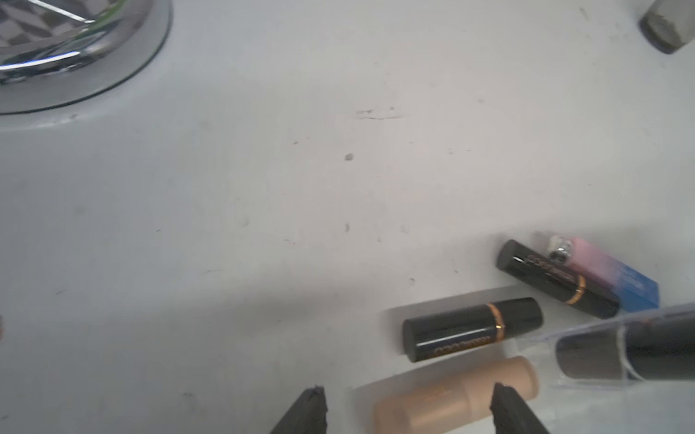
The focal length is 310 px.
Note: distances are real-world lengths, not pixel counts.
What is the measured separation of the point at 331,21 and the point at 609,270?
0.267 metres

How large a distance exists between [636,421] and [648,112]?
0.952 feet

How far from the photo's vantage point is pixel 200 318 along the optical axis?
0.160m

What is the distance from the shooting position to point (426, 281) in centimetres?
18.0

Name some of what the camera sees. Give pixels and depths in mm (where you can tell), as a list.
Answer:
- wine-glass stand [36, 9]
- beige lipstick [435, 405]: 141 mm
- black lipsticks [472, 332]: 155 mm
- tabletop [357, 65]: 239 mm

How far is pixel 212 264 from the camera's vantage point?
0.170 metres

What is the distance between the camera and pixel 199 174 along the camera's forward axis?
0.188 metres

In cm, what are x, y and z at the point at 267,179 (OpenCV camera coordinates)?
(-4.5, -2.0, 19.2)

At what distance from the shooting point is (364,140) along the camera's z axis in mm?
213

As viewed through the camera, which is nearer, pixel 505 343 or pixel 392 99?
pixel 505 343

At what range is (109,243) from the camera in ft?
0.554

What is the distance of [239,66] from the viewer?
0.221m

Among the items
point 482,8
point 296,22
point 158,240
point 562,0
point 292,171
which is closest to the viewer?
point 158,240

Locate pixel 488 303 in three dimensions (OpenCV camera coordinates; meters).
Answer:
(0.082, 0.046, 0.167)

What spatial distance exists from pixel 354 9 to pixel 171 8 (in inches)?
5.15

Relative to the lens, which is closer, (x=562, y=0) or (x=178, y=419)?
(x=178, y=419)

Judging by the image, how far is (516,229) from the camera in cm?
20.3

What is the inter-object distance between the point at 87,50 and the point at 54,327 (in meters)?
0.131
